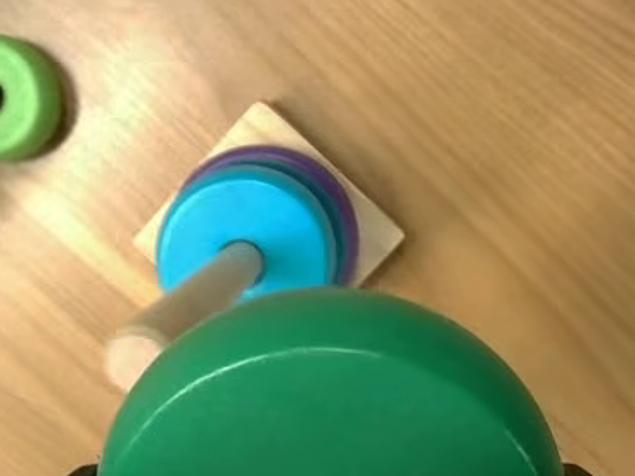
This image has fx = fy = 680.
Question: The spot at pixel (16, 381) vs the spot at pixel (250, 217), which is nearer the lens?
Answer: It looks like the spot at pixel (250, 217) is nearer.

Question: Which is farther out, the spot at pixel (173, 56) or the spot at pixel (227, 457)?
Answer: I think the spot at pixel (173, 56).

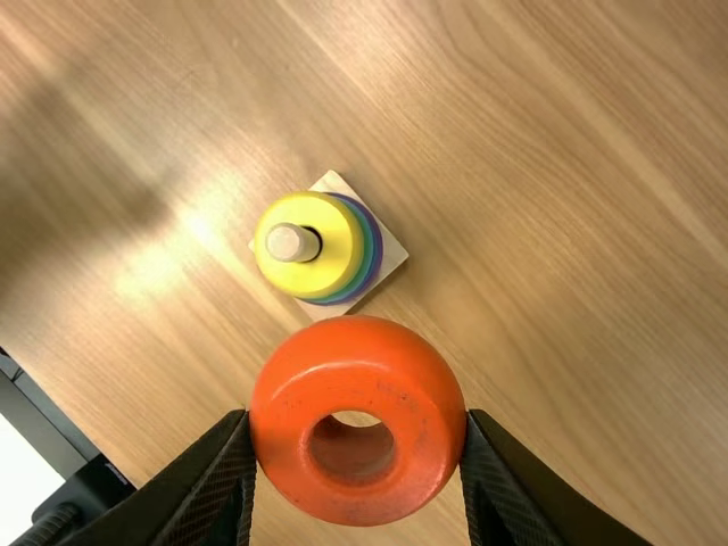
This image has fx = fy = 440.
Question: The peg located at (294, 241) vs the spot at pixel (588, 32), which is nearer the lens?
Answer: It looks like the peg located at (294, 241) is nearer.

